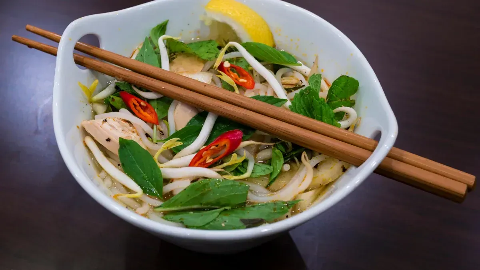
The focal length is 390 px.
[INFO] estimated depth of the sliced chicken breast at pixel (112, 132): 19.3 centimetres.
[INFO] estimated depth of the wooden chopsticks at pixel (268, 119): 19.3 centimetres.
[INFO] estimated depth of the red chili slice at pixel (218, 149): 19.5 centimetres.
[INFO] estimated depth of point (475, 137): 27.8 centimetres.
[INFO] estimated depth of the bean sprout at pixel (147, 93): 21.6 centimetres.
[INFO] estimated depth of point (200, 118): 20.9 centimetres.
